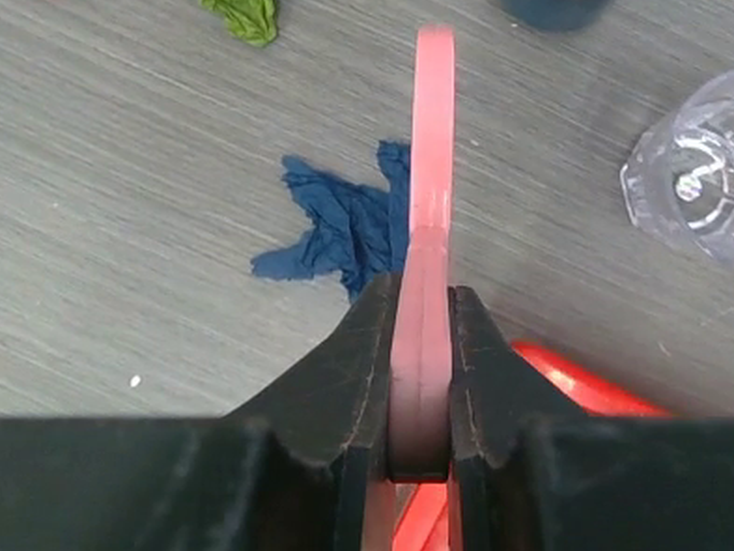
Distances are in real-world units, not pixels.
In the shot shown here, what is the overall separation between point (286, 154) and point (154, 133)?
0.067 meters

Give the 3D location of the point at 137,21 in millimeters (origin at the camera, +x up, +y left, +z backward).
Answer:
(128, 115, -368)

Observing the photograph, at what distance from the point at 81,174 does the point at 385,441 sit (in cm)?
32.0

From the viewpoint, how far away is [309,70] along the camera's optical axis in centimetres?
36.5

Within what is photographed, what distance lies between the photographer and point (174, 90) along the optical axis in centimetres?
36.9

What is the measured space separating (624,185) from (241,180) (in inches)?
7.55

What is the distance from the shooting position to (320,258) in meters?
0.353

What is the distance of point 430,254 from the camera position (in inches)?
5.36

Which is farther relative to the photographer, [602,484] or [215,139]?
[215,139]

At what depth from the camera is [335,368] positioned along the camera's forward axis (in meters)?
0.098

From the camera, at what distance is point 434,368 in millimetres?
103

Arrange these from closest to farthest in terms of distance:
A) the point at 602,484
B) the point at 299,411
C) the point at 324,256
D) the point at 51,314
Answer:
the point at 602,484 < the point at 299,411 < the point at 324,256 < the point at 51,314

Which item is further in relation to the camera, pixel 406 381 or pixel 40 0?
pixel 40 0

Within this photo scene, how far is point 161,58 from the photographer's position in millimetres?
368

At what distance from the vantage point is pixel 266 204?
14.55 inches

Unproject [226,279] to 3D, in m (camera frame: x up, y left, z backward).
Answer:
(-0.001, 0.069, -0.372)

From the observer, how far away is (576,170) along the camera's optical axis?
0.361 meters

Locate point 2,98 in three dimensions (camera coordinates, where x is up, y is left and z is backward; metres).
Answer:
(0.089, 0.181, -0.373)

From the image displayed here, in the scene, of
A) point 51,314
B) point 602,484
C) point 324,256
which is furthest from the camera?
point 51,314

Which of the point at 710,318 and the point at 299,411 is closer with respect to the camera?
the point at 299,411

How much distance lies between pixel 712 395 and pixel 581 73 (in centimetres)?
17.7

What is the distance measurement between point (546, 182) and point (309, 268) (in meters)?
0.126

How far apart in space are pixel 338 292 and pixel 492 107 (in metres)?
0.121
